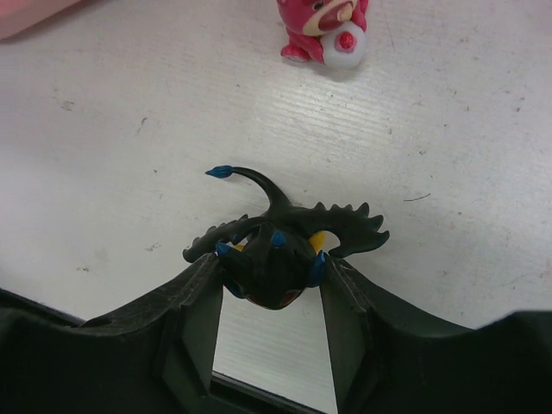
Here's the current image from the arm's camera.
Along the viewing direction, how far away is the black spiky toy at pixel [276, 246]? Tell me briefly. Measured from the camera, the black spiky toy at pixel [276, 246] is 5.3in away.
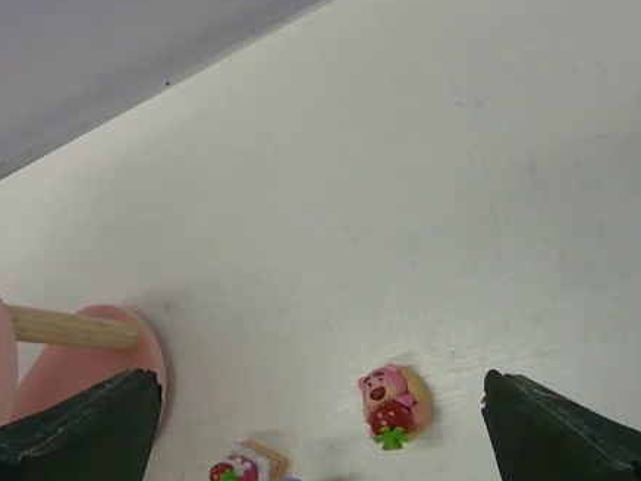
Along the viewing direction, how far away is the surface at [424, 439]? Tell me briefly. Measured from the camera, the surface at [424, 439] is 18.0in away.
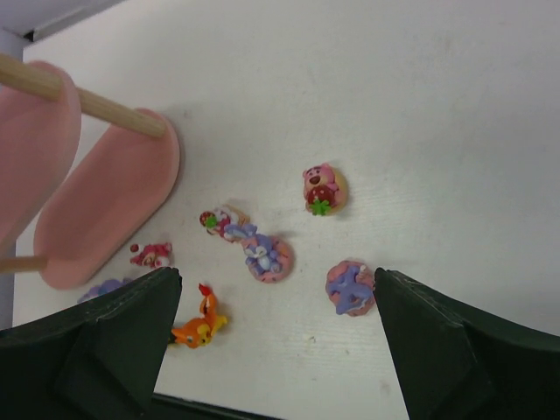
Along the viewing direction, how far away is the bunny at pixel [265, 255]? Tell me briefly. Measured from the camera, the bunny at pixel [265, 255] is 17.4in away.
